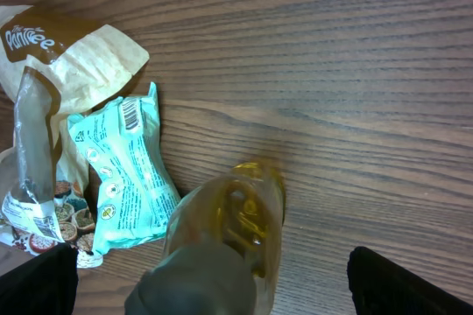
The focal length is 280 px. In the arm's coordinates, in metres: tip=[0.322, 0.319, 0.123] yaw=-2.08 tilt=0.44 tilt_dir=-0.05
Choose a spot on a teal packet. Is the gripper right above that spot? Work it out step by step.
Teal packet: at (122, 171)
Spot straight below the gripper: (254, 196)
Offset right in the image ≈ -0.103 m
Offset up in the image ≈ 0.018 m
Image right, in the arm's axes = (cos(yaw), sin(yaw)) = (cos(-2.08), sin(-2.08)) = (-0.487, -0.873)
Image up, in the arm's axes = (-sin(yaw), cos(yaw)) = (0.873, -0.487)
Move = offset right × image right + offset up × image up = -0.103 × (-0.487, -0.873) + 0.018 × (0.873, -0.487) = (0.066, 0.081) m
Target = tip + move = (0.322, 0.319) + (0.066, 0.081) = (0.388, 0.400) m
Length of the move = √(0.066² + 0.081²) = 0.104 m
Lined up (within 0.02 m)? 0.104 ≥ 0.02, so no
